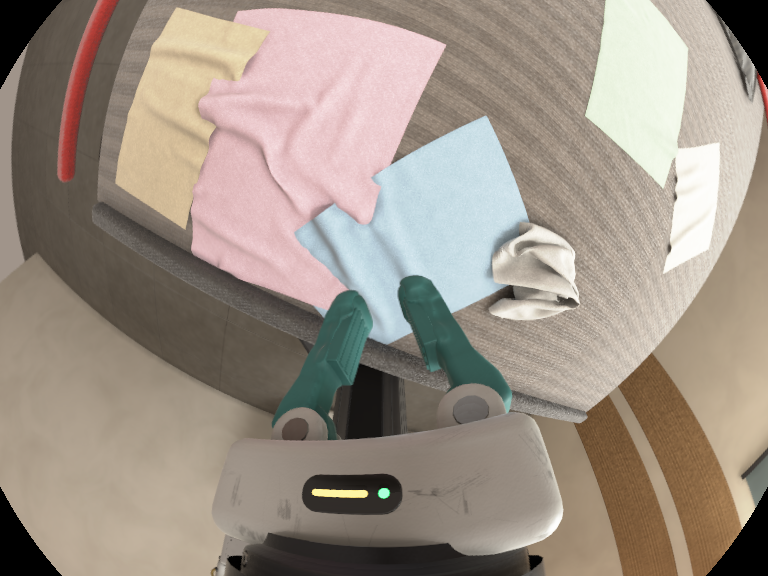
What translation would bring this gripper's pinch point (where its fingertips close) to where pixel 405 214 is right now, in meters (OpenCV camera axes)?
(0.031, -0.115, 0.249)

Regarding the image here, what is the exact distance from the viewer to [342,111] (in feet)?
0.954

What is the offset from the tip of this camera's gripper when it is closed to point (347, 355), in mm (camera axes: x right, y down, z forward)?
(-14, 18, -28)

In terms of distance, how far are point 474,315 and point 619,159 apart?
0.424 meters

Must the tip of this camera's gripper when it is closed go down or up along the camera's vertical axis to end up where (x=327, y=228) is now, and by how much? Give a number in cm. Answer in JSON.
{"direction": "up", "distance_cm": 9.2}

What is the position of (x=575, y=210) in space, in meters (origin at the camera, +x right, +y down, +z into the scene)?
(0.334, -0.135, 0.355)

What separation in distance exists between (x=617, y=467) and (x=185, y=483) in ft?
8.306

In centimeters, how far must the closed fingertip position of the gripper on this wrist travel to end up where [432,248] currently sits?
29.6

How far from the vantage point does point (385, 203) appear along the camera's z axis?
0.360 metres

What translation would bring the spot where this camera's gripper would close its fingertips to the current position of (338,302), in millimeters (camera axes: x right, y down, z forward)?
(-20, -1, -11)

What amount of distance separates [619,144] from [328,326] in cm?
54.8

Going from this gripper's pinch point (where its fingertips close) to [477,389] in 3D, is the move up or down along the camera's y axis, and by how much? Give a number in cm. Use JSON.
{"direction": "down", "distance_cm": 2.0}

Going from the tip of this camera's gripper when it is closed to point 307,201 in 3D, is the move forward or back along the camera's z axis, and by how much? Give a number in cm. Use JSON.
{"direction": "forward", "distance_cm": 23.5}

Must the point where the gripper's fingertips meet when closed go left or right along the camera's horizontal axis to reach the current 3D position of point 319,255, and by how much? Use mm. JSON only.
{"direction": "left", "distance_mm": 103}

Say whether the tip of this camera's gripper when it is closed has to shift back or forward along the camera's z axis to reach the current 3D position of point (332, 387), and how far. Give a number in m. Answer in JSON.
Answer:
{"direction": "back", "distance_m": 0.032}

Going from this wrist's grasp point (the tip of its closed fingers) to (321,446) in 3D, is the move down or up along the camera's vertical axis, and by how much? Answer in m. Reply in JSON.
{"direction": "down", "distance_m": 0.026}

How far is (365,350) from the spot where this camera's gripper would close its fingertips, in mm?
370

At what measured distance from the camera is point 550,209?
35.8cm

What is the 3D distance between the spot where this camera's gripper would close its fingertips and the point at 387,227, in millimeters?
270

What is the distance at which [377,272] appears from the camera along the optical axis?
42.4 centimetres
